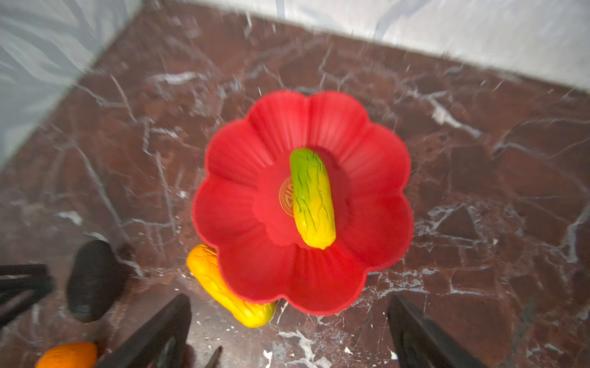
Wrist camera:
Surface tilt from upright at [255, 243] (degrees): 50°
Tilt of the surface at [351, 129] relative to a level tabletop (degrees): 49°
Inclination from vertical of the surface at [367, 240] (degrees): 48°
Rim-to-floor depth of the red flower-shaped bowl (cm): 5 cm
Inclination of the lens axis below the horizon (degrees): 70°
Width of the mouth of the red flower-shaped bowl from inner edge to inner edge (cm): 23 cm
